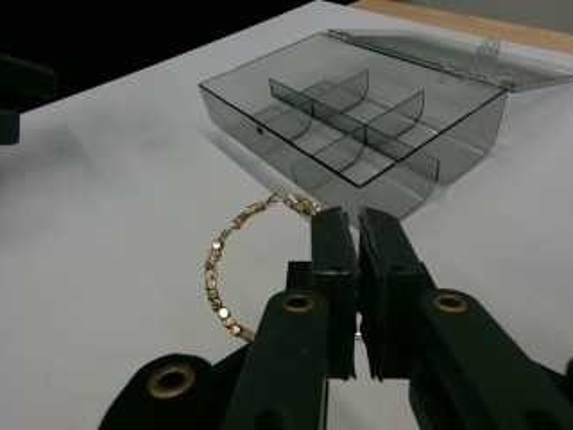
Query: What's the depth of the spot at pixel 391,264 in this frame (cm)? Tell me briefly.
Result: The depth of the spot at pixel 391,264 is 7.6 cm.
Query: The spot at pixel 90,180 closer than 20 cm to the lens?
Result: No
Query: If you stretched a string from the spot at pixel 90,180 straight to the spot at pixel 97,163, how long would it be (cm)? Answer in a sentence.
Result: The direct distance between the spot at pixel 90,180 and the spot at pixel 97,163 works out to 2.2 cm.
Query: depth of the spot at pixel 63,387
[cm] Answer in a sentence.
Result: From the lens, the spot at pixel 63,387 is about 18.7 cm away.
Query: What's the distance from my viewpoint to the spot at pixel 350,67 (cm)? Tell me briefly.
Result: The spot at pixel 350,67 sits 32.8 cm from the camera.
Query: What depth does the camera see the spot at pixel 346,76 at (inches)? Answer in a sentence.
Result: The range from the camera to the spot at pixel 346,76 is 13.3 in.
